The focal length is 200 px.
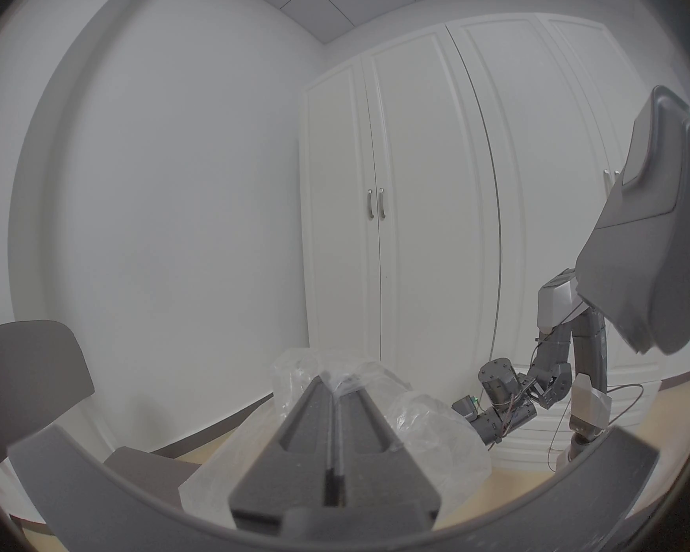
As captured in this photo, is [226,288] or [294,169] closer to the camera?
[226,288]

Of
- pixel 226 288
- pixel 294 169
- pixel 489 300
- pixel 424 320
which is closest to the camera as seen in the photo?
pixel 489 300

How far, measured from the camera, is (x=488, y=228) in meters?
0.519

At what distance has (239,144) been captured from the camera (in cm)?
81.8

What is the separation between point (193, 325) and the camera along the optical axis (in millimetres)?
704

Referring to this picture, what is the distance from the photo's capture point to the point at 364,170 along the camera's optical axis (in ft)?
2.366

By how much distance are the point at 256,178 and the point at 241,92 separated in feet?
1.722

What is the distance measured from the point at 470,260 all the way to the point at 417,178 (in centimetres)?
31.7

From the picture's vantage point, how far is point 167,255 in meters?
0.613

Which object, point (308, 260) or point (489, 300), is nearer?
point (489, 300)

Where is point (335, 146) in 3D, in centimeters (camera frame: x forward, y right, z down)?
(77.5, -3.4, -55.3)

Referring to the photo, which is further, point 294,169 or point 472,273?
point 294,169

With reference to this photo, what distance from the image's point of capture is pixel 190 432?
636 mm

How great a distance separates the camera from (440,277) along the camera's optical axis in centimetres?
62.5

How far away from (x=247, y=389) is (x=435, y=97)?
151.7 centimetres

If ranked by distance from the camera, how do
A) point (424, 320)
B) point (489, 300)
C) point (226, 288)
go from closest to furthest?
point (489, 300), point (424, 320), point (226, 288)

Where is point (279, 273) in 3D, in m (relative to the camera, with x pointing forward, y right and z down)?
(1.085, -0.362, -0.013)

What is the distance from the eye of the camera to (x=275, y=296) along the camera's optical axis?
106.8 centimetres

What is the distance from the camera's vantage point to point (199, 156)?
66.9 centimetres

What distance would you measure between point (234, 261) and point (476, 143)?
1045 mm

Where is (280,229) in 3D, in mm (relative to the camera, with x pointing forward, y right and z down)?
(1076, -355, -259)

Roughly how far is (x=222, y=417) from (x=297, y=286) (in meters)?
0.836

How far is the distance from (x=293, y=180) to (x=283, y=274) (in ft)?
1.861
